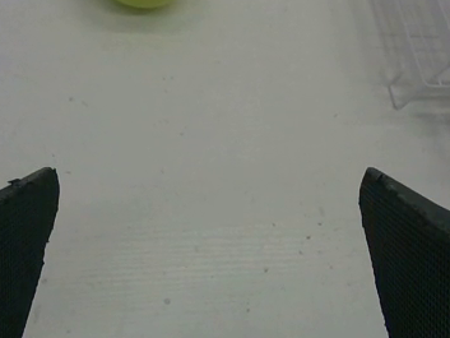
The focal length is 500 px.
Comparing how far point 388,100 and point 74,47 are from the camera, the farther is point 388,100.
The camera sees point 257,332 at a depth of 40.7 cm.
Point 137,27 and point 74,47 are 6.5 cm apart.
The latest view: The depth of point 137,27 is 48.0 cm.
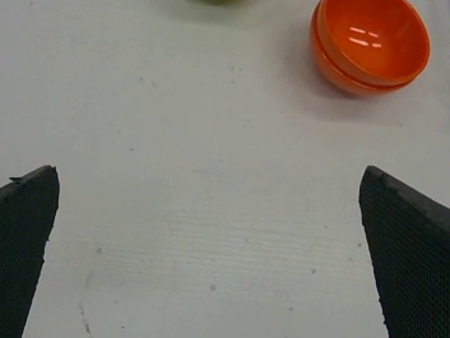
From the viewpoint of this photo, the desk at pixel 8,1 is 43.9 cm away.
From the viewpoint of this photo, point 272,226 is 42.7 cm away.
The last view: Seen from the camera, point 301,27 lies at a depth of 50.1 cm.
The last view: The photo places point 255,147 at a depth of 44.7 cm.
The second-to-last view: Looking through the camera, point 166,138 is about 44.6 cm away.
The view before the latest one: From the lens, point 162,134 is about 44.7 cm away.
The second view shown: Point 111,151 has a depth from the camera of 41.7 cm.
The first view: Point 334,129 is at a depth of 49.8 cm.
